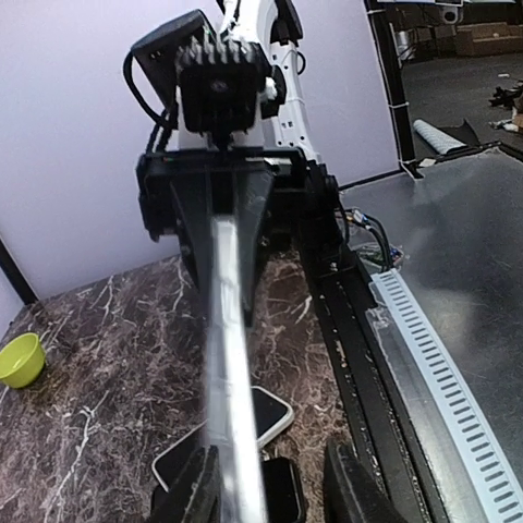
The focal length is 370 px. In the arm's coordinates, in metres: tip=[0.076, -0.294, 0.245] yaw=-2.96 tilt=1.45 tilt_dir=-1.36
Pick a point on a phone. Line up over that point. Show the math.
Phone: pixel (274, 413)
Where the gripper would land: below the picture
Offset right in the picture ≈ -0.060 m
Offset up in the picture ≈ 0.180 m
Picture right, in the arm's axes = (cos(yaw), sin(yaw)) = (cos(-2.96), sin(-2.96)) = (-0.984, -0.181)
Picture up, in the arm's axes = (-sin(yaw), cos(yaw)) = (0.181, -0.984)
Move = offset right * picture right + offset up * picture up = -0.060 * (-0.984, -0.181) + 0.180 * (0.181, -0.984) = (0.092, -0.166) m
New position = tip + move = (0.076, -0.294) + (0.092, -0.166) = (0.168, -0.460) m
Length of the move = sqrt(0.092^2 + (-0.166)^2) = 0.190 m
Already lined up (within 0.02 m)? 0.190 >= 0.02, so no
